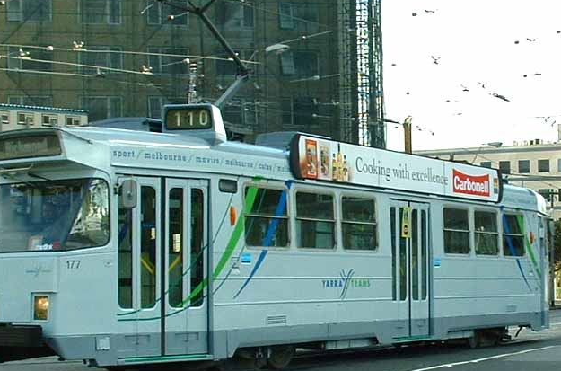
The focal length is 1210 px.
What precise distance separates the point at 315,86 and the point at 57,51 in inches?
462

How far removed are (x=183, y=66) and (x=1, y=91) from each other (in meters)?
7.88

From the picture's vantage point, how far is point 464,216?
20906 millimetres

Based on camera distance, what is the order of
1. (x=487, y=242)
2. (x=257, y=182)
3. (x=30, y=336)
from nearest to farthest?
(x=30, y=336) < (x=257, y=182) < (x=487, y=242)

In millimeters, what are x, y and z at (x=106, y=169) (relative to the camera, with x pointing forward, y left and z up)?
(13809, 1986, 184)

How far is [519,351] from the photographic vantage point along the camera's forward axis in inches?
807

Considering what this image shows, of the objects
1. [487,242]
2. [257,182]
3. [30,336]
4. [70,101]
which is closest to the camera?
[30,336]

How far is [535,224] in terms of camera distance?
77.9 feet

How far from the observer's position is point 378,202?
18163 millimetres

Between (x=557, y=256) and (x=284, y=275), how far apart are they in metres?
59.5

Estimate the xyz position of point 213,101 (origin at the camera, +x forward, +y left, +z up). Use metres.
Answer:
(50.25, 2.79, 3.46)

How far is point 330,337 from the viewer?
17.0 m

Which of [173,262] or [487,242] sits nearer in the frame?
[173,262]

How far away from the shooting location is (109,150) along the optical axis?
13865mm

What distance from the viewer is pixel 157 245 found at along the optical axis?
14151 mm

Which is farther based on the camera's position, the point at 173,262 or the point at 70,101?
the point at 70,101

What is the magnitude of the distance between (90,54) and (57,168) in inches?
1608

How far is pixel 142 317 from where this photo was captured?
13.9 meters

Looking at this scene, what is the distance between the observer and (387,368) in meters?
17.0

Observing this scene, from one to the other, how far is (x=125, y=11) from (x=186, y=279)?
40422 mm

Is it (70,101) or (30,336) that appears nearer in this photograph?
(30,336)

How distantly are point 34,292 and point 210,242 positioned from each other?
241 centimetres

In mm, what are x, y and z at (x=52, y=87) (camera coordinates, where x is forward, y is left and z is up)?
(52528, 9896, 4247)
